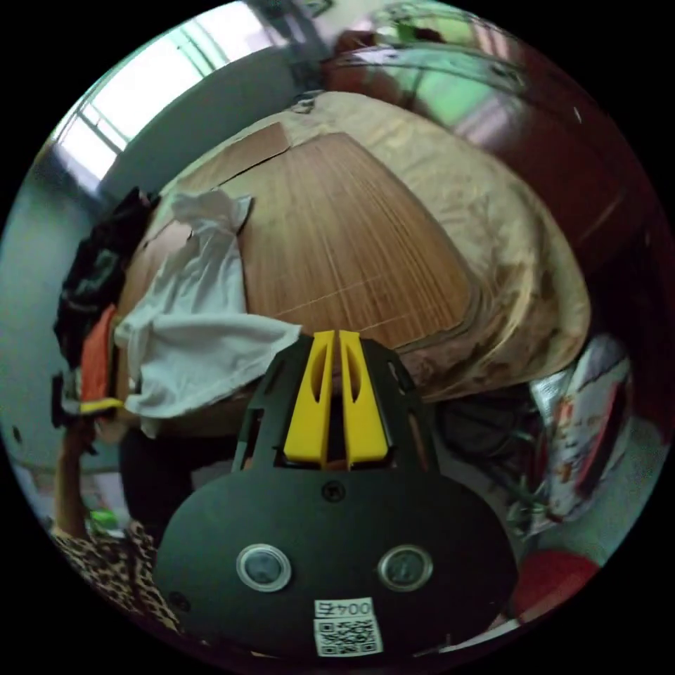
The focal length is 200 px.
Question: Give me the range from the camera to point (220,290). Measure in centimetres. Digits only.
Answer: 42.5

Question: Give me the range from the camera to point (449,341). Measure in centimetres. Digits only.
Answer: 28.8

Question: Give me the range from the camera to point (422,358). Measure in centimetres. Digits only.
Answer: 30.3

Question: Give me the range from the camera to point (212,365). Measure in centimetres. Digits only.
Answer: 37.1

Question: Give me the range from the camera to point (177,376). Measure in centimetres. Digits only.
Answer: 39.4

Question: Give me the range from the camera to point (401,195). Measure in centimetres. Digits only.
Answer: 37.1

